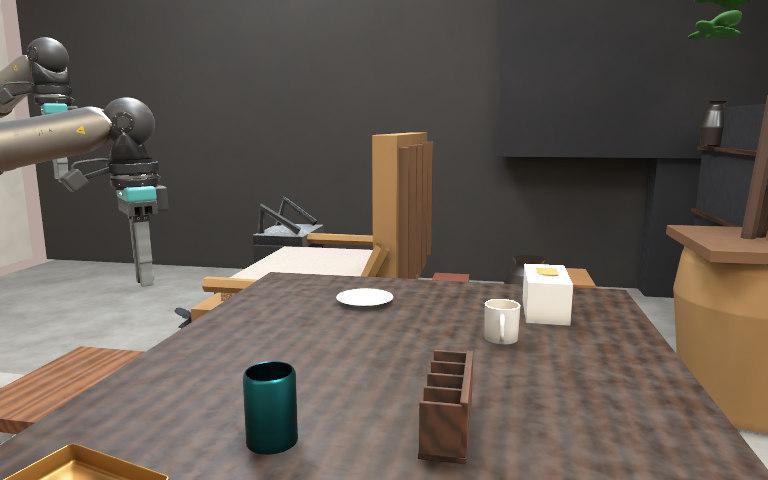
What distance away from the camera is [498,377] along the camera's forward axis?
4.106ft

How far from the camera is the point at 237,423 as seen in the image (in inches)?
41.64

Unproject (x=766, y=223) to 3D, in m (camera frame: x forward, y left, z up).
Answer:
(2.589, -1.746, 0.075)

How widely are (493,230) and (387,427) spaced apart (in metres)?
3.987

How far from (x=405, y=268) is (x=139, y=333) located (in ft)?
7.246

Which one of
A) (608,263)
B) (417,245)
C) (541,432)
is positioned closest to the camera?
(541,432)

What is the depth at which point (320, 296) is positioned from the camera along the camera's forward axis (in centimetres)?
184.9

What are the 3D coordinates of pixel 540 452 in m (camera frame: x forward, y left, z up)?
(0.963, -0.266, -0.361)

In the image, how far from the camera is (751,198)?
254.3 cm

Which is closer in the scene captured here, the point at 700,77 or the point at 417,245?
the point at 417,245

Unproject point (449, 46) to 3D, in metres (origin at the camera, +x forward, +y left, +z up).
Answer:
(4.673, -0.540, 1.595)

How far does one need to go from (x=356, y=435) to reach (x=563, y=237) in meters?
4.106

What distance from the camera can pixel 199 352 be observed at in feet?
4.563

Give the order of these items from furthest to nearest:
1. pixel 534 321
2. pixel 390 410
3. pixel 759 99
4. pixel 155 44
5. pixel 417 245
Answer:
pixel 155 44, pixel 759 99, pixel 417 245, pixel 534 321, pixel 390 410

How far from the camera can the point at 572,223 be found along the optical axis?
15.608 ft

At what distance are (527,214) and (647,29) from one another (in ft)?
5.382

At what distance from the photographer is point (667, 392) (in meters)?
1.180

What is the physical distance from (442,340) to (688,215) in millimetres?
3653

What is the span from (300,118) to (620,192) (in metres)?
2.790

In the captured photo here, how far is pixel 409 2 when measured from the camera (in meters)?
4.667

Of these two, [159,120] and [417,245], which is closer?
[417,245]

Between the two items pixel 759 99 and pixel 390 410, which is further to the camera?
pixel 759 99

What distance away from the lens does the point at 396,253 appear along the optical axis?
235.3 cm
